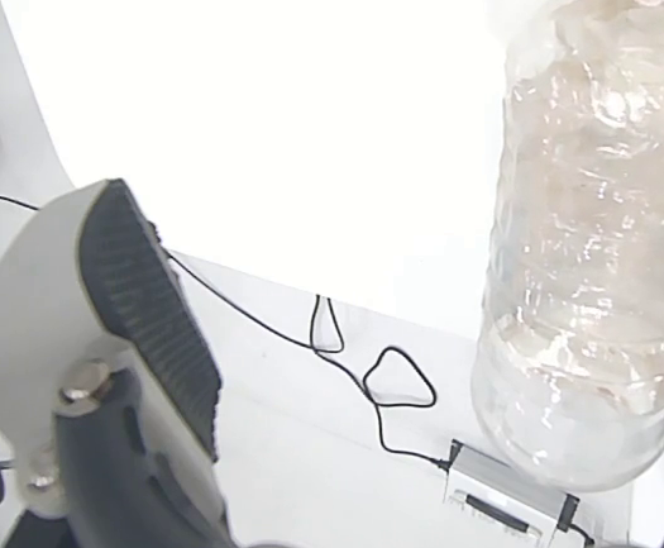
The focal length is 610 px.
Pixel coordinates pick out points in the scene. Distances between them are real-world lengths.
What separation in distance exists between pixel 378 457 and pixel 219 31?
138.9 cm

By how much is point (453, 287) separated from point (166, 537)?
0.19m

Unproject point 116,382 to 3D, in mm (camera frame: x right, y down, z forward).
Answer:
(-30, 15, 94)

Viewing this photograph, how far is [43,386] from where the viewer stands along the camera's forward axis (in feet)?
0.32

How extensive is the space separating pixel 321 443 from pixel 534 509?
60.8cm

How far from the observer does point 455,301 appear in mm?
252

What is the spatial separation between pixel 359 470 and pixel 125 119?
1.42 metres

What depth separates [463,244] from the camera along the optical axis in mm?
233

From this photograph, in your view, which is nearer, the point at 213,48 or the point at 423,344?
the point at 213,48

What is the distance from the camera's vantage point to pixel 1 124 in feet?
5.48

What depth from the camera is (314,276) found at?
297mm

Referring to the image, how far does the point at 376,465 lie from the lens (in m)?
1.54

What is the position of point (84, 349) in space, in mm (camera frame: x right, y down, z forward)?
(-36, 11, 99)

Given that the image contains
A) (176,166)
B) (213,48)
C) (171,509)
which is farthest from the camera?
(176,166)

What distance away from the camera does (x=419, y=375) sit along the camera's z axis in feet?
4.15

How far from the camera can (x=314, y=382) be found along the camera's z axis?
1.50 m

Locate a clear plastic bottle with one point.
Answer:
(639, 186)

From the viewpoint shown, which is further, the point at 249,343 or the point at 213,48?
the point at 249,343
